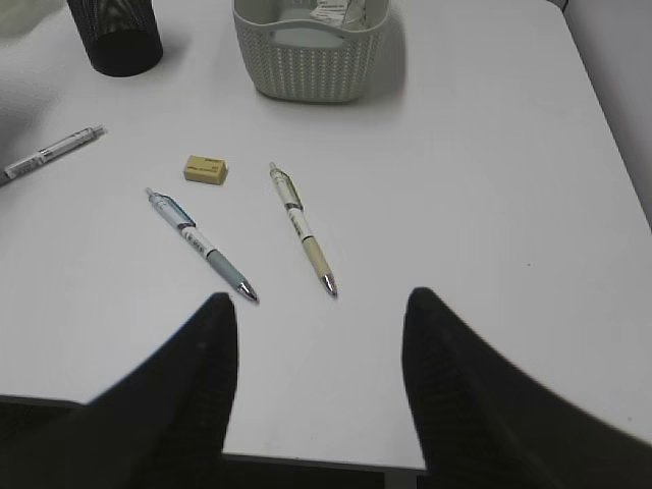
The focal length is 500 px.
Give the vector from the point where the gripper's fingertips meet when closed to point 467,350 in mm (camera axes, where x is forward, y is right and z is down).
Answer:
(-32, 26, -3)

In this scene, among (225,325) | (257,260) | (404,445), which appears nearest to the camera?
(225,325)

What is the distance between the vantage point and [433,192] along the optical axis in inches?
17.69

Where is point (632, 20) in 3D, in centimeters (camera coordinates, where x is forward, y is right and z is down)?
(52.0, 31.4, -21.2)

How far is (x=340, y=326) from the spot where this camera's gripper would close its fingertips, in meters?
0.248

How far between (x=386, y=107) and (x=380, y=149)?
2.49 inches

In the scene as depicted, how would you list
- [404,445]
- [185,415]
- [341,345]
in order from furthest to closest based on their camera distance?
[341,345], [404,445], [185,415]

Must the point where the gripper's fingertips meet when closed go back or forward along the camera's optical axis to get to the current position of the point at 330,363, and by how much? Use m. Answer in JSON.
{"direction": "forward", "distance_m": 0.226}

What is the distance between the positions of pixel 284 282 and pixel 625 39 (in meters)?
0.445

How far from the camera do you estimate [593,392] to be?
0.343 metres

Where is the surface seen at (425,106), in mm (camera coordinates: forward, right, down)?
(521, 101, -125)

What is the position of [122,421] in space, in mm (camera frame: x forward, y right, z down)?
(70, -29, 27)

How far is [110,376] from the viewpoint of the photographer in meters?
0.336

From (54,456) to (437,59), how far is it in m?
0.578

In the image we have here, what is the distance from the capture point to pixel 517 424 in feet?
0.224

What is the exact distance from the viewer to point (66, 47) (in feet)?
1.827

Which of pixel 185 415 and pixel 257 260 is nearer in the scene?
pixel 185 415

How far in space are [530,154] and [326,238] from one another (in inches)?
8.79

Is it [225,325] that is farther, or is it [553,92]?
[553,92]

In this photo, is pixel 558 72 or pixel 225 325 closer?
pixel 225 325

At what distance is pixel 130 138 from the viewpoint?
1.559 ft

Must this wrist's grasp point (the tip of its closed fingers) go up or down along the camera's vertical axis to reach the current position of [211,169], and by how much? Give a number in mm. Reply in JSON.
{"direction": "up", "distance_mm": 75}

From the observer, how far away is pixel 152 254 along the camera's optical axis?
396 millimetres

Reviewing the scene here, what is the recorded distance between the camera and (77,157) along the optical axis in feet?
1.499

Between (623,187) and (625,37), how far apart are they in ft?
0.598

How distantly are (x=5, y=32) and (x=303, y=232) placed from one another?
0.444 m

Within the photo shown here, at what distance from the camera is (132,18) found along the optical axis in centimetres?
50.3
